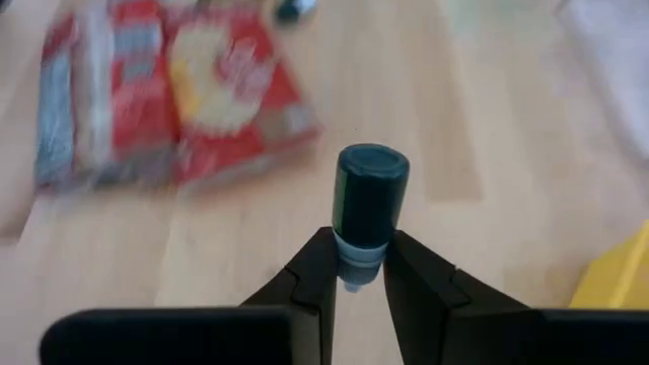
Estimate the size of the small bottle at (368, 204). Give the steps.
Real size ≈ 4.3 cm
Endpoints: (360, 286), (375, 144)
Size in the image = √((375 - 360)² + (286 - 144)²) = 143 px
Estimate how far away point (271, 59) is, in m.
0.266
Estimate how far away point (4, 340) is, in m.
0.192
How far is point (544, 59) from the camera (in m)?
0.336
